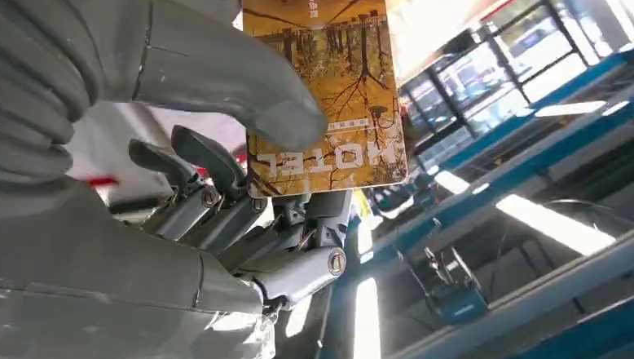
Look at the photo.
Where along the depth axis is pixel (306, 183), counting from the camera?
0.4 feet.
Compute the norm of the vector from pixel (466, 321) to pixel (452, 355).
1.1 feet.
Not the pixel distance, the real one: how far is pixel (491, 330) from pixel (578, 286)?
1.8 feet.
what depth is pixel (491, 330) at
6.9 feet.
